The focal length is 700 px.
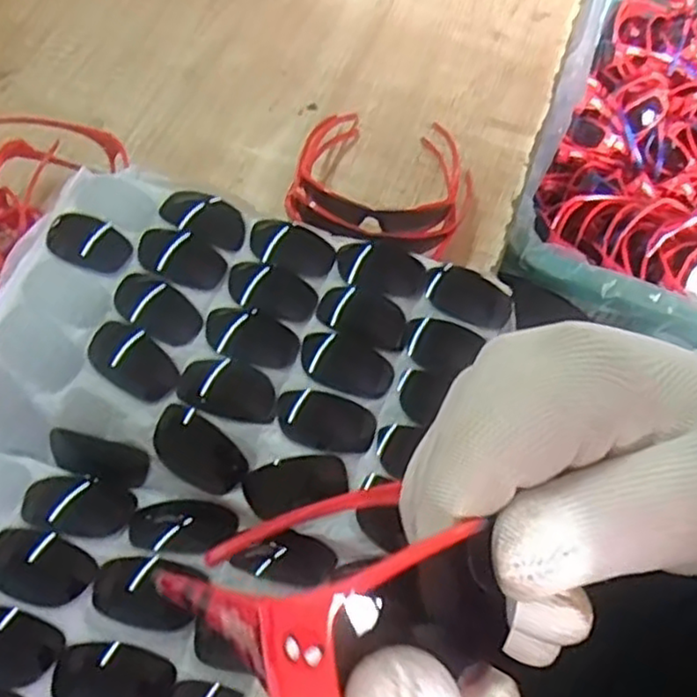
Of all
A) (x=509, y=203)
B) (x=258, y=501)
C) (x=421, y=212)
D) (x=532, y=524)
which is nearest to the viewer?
(x=532, y=524)

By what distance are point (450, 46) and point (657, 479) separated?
2.011 feet

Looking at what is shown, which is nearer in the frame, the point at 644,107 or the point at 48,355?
the point at 48,355

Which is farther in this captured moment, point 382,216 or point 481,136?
point 481,136

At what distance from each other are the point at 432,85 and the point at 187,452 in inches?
16.92

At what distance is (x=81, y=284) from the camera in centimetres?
41.5

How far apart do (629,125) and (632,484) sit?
32.93 inches

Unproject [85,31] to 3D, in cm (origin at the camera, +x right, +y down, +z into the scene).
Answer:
(-25.4, -30.6, 67.6)

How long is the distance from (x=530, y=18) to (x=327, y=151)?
274 millimetres

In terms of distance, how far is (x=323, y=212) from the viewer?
1.747ft

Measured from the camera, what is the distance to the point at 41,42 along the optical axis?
67.0cm

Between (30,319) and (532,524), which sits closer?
(532,524)

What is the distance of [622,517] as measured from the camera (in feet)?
0.521

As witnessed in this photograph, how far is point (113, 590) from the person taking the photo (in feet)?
1.221

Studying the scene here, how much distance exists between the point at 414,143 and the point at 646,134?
43.8cm

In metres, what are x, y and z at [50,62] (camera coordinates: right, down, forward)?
(-0.279, -0.268, 0.656)

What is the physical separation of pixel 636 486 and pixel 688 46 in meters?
1.001

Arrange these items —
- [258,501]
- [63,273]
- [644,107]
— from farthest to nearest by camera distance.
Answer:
[644,107] → [63,273] → [258,501]

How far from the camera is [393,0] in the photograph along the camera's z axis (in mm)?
710

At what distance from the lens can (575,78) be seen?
708 mm

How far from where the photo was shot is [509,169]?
624mm

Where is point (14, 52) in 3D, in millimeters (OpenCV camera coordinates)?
(-316, -281, 664)

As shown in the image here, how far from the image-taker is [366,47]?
0.671 m
